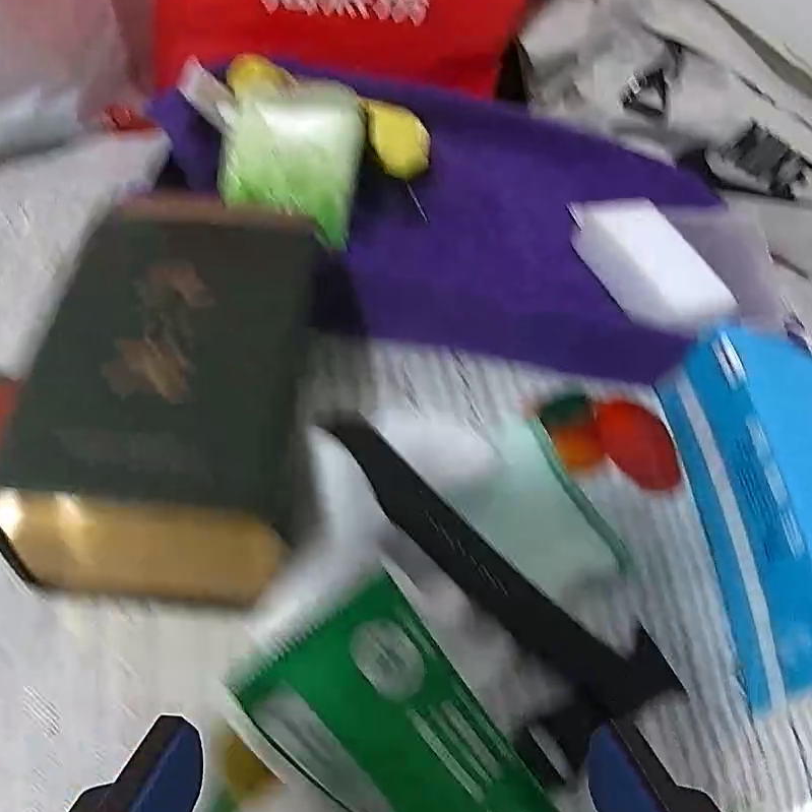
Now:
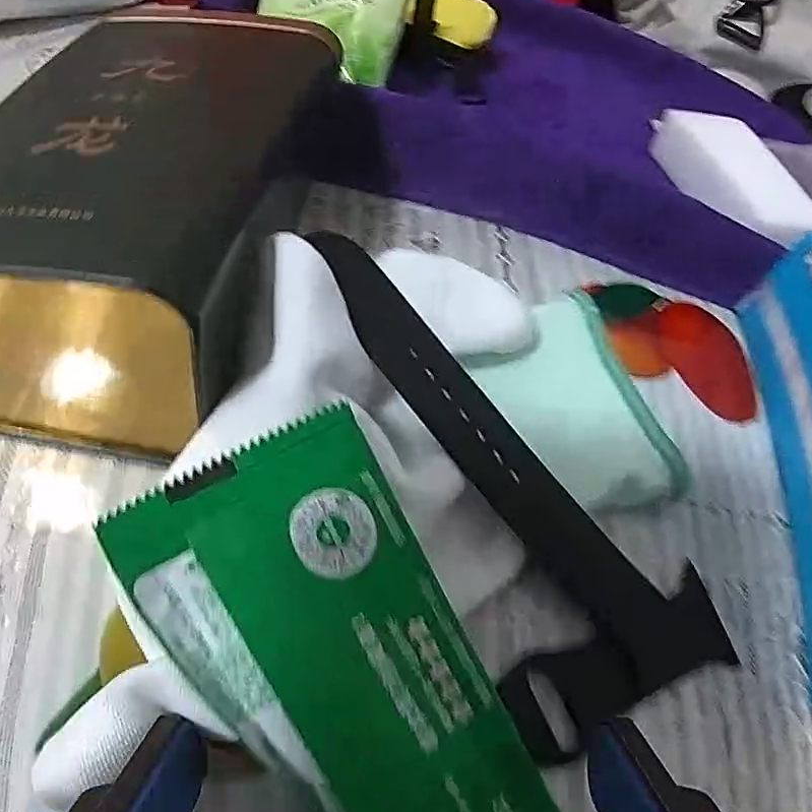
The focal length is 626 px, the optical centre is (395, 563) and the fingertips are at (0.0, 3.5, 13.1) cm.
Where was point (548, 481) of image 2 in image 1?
[529, 589]
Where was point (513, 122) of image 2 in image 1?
[460, 252]
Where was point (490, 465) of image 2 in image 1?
[487, 587]
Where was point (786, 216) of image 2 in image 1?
[696, 302]
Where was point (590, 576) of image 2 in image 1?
[567, 653]
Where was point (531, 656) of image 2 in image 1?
[532, 718]
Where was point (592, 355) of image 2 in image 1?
[548, 473]
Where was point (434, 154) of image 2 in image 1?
[400, 307]
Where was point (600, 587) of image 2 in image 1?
[574, 659]
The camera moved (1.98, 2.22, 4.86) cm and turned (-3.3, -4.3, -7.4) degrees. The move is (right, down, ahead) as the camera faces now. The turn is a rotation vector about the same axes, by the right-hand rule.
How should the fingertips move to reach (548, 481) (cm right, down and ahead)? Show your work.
Match in image 1: (529, 589)
Lens distortion: small
With the camera's turn undone = (529, 589) rotated by (3.3, 4.3, 7.4) degrees = (576, 574)
Parallax in y = 574 - 481 = 93 px
Pixels from centre = 574 - 563 = 11 px
Depth = (focal length * move down - pixels from centre * move ahead) / parallax = (626 * 2.22 - 11 * 4.86) / 93 = (1389.72 - 53.46) / 93 = 1336.26 / 93 = 14.4 cm
Right of the camera = (x - centre x) * depth / focal length = (548 - 395) * 14.4 / 626 = 3.5 cm
Down from the camera = (y - centre y) * depth / focal length = (481 - 563) * 14.4 / 626 = -1.9 cm
From the fingertips = (right, down, depth) - fingertips = (3.5, -1.9, 14.4) - (0.0, 3.5, 13.1) = (3.5, -5.4, 1.3) cm
Would the fingertips close on that exact spot? no
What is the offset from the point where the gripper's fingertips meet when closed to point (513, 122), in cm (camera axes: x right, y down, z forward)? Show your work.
Match in image 1: (460, 252)
Lens distortion: too large to triangulate
Estimated depth ~ 21.7 cm
Right of the camera ~ 5.1 cm
Down from the camera ~ -19.0 cm
From the fingertips = (right, down, depth) - fingertips = (5.1, -19.0, 21.7) - (0.0, 3.5, 13.1) = (5.1, -22.5, 8.6) cm
Would the fingertips close on that exact spot? no
